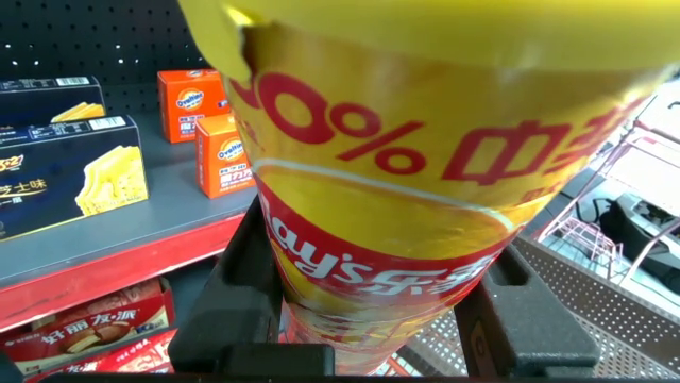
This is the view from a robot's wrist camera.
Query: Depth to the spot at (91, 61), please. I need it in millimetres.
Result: 490
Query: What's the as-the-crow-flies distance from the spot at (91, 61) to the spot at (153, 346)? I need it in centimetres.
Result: 44.7
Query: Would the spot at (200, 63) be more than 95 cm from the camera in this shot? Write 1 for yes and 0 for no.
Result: 0
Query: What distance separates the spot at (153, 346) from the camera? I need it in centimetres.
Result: 57.2
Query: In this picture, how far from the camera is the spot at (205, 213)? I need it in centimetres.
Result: 42.6
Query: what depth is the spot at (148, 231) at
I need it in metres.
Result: 0.387
